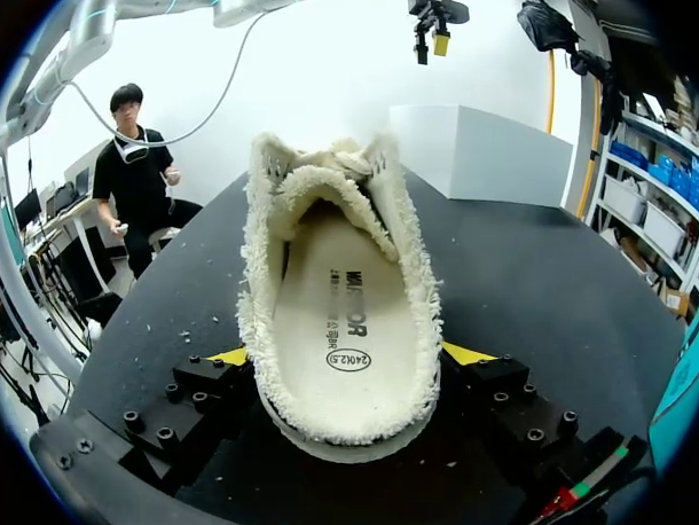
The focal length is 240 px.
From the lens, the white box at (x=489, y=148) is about 0.28 metres away.
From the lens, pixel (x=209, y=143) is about 1.34 metres away.
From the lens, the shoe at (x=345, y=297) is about 0.11 metres away.
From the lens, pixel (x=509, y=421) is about 0.05 metres away.
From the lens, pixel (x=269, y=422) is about 0.09 metres away.
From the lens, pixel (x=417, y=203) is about 0.31 metres away.
